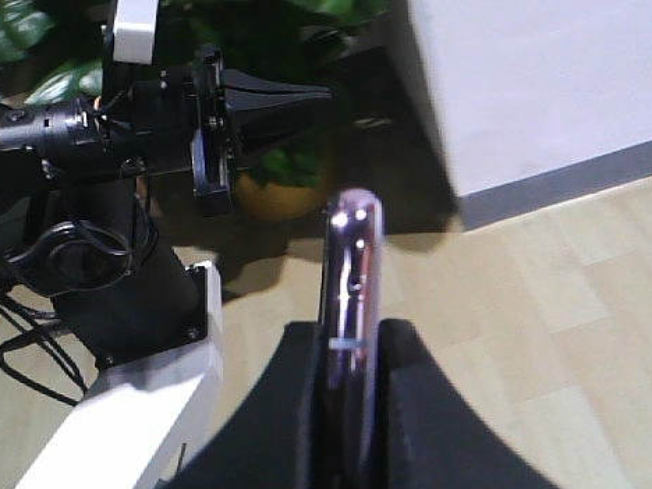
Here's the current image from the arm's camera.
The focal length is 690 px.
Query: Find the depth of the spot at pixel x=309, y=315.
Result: Roughly 1.67 metres
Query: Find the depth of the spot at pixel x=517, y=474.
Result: Roughly 0.07 metres
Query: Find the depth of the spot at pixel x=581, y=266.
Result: Roughly 1.37 metres
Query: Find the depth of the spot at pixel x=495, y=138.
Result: Roughly 1.36 metres
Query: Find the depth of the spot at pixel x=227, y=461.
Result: Roughly 0.08 metres
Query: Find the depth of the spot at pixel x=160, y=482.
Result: Roughly 0.49 metres
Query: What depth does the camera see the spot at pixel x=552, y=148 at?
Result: Roughly 1.38 metres
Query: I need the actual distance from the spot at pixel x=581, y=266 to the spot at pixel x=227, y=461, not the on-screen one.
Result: Roughly 1.40 metres
